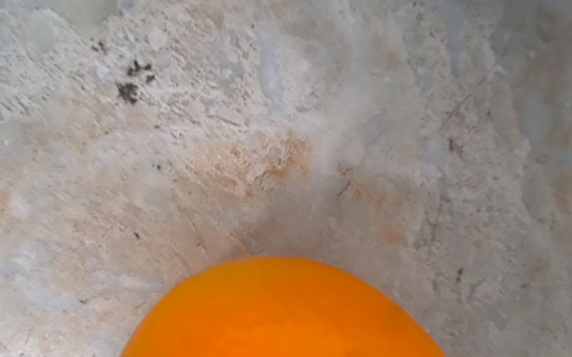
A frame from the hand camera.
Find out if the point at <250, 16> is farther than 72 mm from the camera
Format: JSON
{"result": true}
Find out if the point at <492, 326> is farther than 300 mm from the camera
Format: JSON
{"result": false}
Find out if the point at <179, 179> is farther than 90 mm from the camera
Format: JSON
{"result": true}
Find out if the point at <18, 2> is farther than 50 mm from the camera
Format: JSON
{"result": true}
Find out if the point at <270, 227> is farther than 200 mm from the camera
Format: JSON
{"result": false}
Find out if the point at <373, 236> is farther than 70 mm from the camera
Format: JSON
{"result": true}
